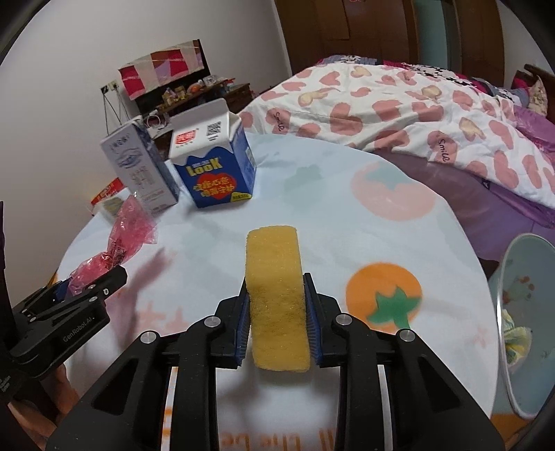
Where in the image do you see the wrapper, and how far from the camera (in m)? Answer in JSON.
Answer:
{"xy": [128, 226], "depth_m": 0.160}

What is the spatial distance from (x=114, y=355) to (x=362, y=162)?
333 millimetres

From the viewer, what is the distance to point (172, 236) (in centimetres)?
22.5

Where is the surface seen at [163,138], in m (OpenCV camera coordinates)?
(-0.884, -0.710, 1.433)

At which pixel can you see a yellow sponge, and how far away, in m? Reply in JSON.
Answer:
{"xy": [274, 264], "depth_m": 0.106}

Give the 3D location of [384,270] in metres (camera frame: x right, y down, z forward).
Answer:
(0.078, 0.030, 0.136)

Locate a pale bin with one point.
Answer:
(520,312)

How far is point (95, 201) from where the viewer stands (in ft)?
4.384

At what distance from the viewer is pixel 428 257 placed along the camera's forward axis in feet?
0.427

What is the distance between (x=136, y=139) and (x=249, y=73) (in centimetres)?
314.1

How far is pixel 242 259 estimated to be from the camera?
18.2 cm

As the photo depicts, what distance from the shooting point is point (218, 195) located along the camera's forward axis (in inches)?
9.36

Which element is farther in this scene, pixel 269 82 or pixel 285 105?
pixel 269 82

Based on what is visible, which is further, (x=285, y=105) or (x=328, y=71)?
(x=328, y=71)

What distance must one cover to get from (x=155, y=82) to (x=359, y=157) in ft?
6.768

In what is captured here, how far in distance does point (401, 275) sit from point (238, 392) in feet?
0.450

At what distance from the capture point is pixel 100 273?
0.147 meters

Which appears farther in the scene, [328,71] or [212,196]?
[328,71]

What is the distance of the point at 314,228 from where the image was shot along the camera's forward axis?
0.182 meters

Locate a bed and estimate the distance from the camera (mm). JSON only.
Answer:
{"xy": [399, 115], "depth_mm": 493}

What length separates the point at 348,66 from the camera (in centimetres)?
79.2
